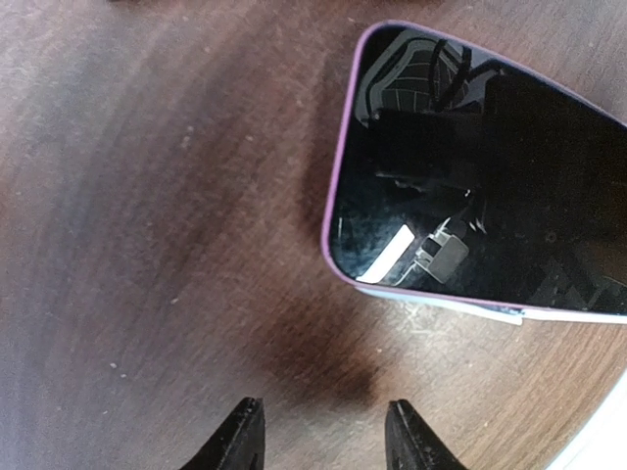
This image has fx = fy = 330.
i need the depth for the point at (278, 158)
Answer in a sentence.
I'd say 9.9 cm.
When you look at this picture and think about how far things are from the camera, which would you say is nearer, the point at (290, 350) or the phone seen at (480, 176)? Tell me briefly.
The phone seen at (480, 176), by the look of it.
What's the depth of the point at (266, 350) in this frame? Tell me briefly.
Roughly 10.6 cm.
